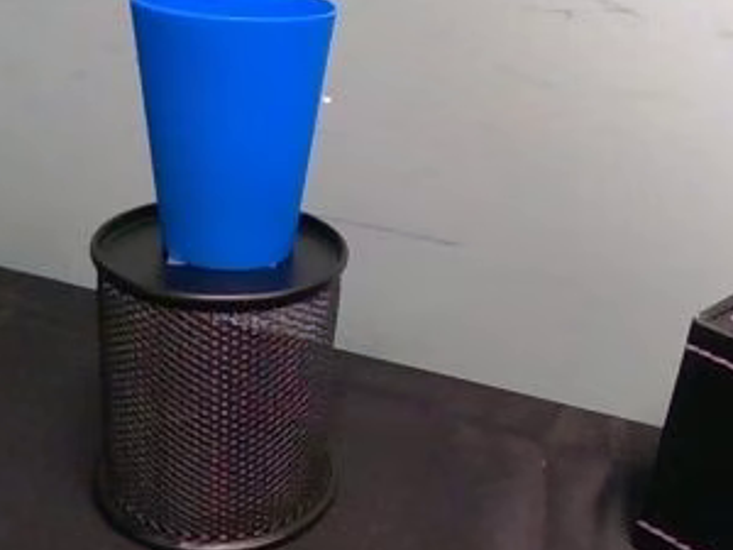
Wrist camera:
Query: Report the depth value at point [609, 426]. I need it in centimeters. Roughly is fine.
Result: Maybe 41 centimeters.
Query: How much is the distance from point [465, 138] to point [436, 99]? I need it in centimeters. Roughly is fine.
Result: Best guess: 3 centimeters.
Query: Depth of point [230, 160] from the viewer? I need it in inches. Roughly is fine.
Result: I'd estimate 11 inches.
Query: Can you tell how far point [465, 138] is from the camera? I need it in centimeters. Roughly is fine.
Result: 67 centimeters or so.
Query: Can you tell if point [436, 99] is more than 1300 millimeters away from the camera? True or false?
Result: false
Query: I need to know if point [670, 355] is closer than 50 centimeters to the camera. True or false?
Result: false
